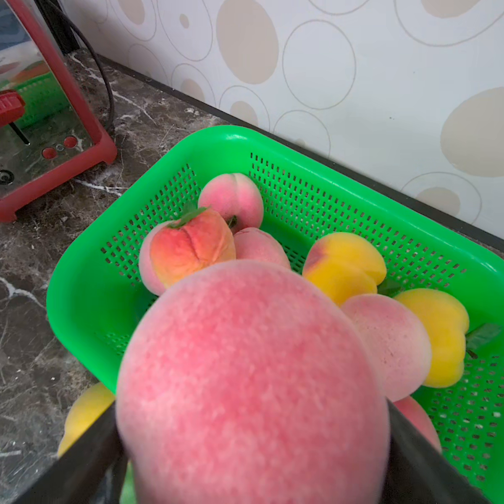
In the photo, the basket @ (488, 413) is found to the right of the gripper.
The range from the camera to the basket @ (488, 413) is twenty-one centimetres.
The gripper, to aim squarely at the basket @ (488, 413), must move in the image down.
